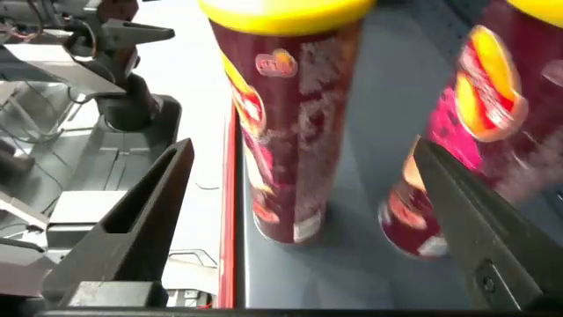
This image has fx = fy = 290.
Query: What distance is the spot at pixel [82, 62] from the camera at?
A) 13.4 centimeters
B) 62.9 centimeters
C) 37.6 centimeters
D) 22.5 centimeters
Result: C
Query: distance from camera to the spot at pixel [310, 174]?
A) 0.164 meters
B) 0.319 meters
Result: A
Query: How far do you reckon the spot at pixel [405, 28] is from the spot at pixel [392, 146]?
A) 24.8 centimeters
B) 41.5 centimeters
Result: A
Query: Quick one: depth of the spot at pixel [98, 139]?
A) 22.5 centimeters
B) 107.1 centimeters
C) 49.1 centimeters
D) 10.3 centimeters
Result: C
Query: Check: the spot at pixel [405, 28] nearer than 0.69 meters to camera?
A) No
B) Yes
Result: B
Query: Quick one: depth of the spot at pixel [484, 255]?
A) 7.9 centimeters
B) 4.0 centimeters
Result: A
